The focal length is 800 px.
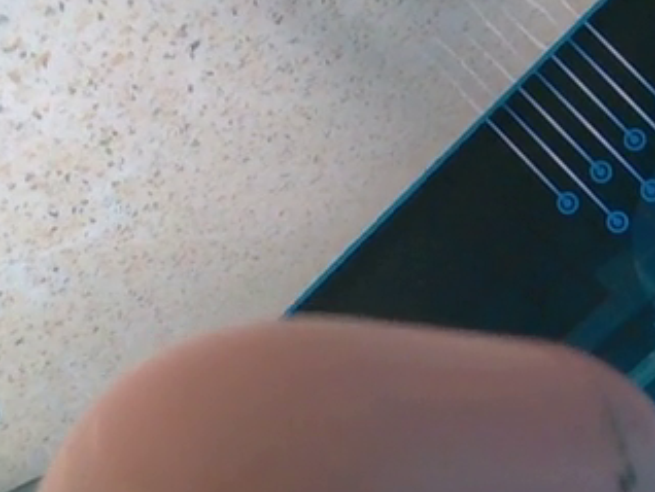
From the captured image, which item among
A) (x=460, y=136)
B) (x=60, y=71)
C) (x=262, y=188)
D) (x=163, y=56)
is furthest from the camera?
(x=460, y=136)

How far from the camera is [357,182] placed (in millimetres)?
486

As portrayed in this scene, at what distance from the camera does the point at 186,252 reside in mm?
369

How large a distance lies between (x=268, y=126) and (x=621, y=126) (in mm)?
406

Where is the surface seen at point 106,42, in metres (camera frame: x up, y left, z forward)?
(0.050, 0.053, 0.204)

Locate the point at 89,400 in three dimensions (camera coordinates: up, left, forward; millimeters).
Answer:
(-83, 125, 442)

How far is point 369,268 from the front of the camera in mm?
696

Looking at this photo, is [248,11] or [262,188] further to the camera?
[262,188]

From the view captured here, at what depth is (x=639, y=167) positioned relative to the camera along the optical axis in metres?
0.624

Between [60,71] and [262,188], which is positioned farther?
[262,188]

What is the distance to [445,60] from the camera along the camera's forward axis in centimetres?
41.7

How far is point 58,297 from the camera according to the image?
307 mm

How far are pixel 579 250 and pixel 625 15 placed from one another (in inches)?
7.56

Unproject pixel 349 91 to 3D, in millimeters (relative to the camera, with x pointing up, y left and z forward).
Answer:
(67, -10, 351)

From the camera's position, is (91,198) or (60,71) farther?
(91,198)

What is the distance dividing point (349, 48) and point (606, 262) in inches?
15.69

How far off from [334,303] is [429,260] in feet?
0.304

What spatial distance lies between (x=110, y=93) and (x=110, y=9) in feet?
0.107

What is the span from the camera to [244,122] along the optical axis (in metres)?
0.300

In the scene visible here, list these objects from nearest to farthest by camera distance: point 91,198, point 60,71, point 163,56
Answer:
1. point 60,71
2. point 163,56
3. point 91,198

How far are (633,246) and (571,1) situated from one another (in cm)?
21.7

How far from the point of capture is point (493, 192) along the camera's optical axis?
26.03 inches

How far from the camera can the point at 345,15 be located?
11.31 inches
